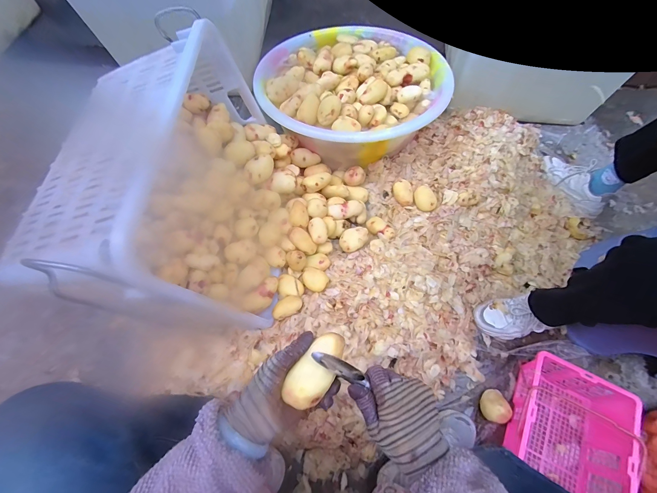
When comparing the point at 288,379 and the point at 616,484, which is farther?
the point at 616,484

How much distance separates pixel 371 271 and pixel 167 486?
1.963 feet

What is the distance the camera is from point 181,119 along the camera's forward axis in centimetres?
80.1

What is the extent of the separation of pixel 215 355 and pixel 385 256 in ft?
1.682

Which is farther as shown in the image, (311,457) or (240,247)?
(240,247)

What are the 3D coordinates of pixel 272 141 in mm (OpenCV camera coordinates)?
(-174, -330, 878)

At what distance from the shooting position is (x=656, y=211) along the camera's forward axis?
0.921m

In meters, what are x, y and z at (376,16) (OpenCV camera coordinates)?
(0.256, -1.225, 1.494)

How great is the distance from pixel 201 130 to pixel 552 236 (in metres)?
1.065

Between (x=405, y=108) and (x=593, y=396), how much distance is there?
91.7cm

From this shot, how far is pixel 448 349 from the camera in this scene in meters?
0.647

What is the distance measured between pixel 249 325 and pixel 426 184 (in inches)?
27.44

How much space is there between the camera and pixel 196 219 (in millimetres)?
680

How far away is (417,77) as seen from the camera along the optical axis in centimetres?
96.8

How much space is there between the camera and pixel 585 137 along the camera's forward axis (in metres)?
1.114

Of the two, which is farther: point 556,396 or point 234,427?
point 556,396

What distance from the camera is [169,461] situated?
29.3 centimetres

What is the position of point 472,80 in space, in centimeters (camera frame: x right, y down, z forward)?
(56.4, -64.8, 109.6)

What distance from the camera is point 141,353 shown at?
68.6 centimetres

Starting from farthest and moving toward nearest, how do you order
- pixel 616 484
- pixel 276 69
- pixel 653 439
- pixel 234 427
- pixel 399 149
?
pixel 276 69 > pixel 399 149 > pixel 653 439 > pixel 616 484 > pixel 234 427

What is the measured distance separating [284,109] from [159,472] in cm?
90.4

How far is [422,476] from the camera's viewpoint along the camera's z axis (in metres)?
0.288

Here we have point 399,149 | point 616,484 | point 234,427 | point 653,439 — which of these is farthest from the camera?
point 399,149
